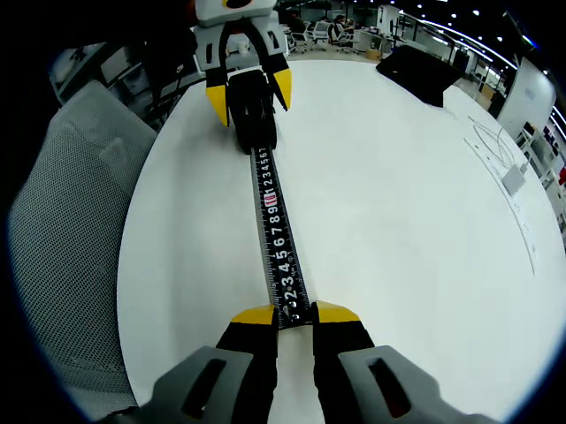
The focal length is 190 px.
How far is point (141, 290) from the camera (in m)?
0.132
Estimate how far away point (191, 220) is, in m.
0.167
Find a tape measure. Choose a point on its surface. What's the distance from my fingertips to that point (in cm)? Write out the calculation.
Where the fingertips would meet: pixel (296, 303), depth ≈ 12.5 cm
Tape measure: pixel (287, 291), depth ≈ 12.3 cm
Ahead = object depth - fingertip depth = 12.3 - 12.5 = -0.2 cm
Right of the fingertips ≈ -0.6 cm
Down from the fingertips ≈ -1.1 cm
Total distance = √(ahead² + right² + down²) = √((-0.2)² + (-0.6)² + (-1.1)²) = 1.3 cm
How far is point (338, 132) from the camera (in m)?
0.220
